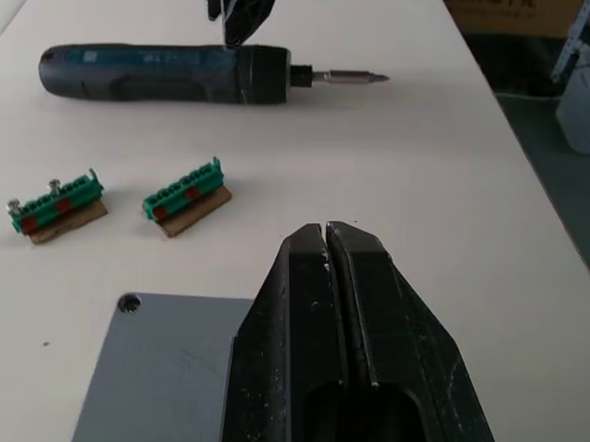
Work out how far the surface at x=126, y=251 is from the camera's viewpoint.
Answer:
around 24.6 centimetres
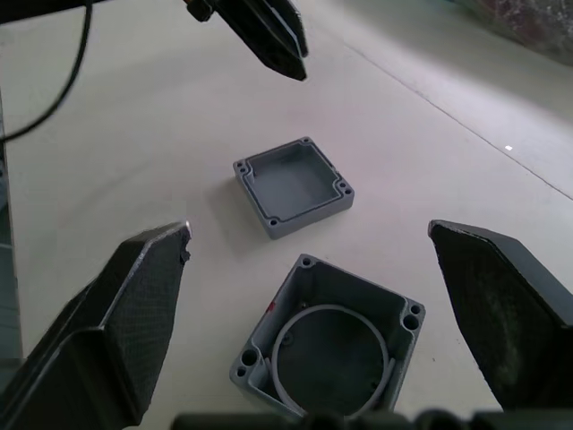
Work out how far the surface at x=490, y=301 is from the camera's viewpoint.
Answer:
around 7.4 centimetres
